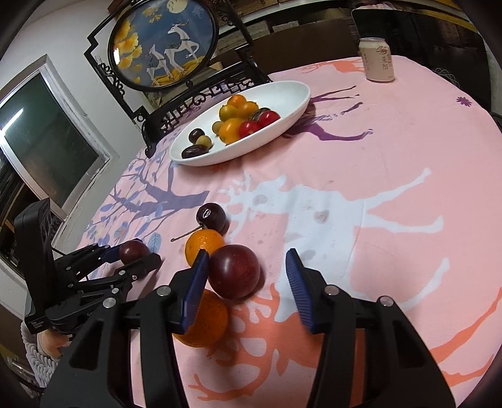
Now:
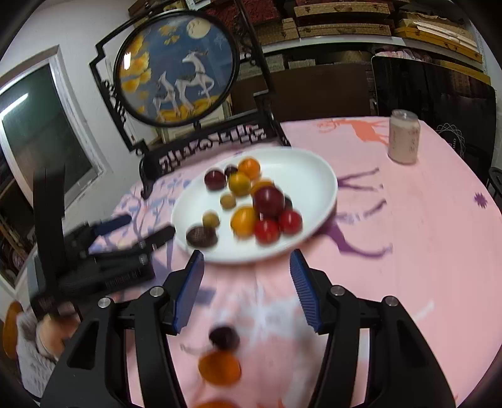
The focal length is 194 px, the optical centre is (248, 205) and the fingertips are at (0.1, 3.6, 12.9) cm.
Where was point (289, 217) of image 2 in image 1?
[267, 114]
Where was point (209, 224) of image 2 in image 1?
[202, 143]
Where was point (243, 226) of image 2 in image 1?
[229, 133]
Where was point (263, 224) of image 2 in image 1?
[245, 125]
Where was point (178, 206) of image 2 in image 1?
[176, 141]
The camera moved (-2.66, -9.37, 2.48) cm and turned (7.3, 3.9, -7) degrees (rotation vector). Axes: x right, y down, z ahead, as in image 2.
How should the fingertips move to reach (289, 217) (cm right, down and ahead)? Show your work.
In image 1: (267, 114)
Lens distortion: too large to triangulate
Depth ≈ 21.4 cm
Right of the camera = (x - centre x) · depth / focal length = (289 - 248) · 21.4 / 194 = 4.5 cm
Down from the camera = (y - centre y) · depth / focal length = (217 - 205) · 21.4 / 194 = 1.3 cm
From the fingertips = (right, down, depth) - fingertips = (4.5, 1.3, 21.4) - (0.1, 3.6, 12.9) = (4.4, -2.3, 8.5) cm
Would the fingertips close on that exact spot? no
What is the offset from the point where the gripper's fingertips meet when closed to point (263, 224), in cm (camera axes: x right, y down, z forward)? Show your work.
In image 1: (245, 125)
Lens distortion: too large to triangulate
Depth ≈ 22.0 cm
Right of the camera = (x - centre x) · depth / focal length = (263 - 248) · 22.0 / 194 = 1.7 cm
Down from the camera = (y - centre y) · depth / focal length = (224 - 205) · 22.0 / 194 = 2.2 cm
From the fingertips = (right, down, depth) - fingertips = (1.7, 2.2, 22.0) - (0.1, 3.6, 12.9) = (1.6, -1.4, 9.1) cm
Would the fingertips close on that exact spot? no
